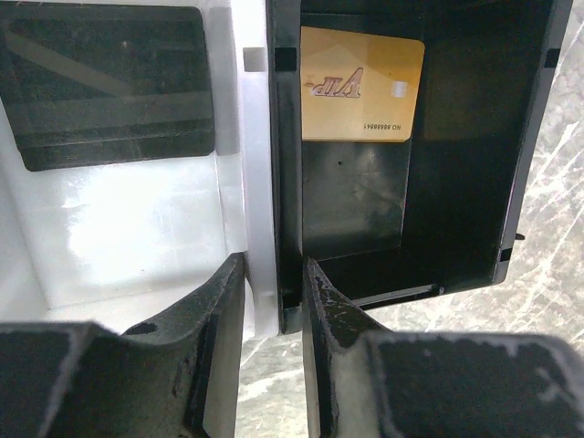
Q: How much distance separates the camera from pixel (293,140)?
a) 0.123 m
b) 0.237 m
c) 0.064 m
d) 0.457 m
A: a
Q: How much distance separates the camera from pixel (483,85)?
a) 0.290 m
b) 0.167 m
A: b
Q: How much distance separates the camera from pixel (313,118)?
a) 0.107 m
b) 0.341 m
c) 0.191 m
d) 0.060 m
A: c
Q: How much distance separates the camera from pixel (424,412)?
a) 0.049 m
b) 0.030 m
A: b
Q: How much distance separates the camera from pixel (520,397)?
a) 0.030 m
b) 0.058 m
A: a
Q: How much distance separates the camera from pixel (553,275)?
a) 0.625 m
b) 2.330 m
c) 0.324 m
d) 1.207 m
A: c
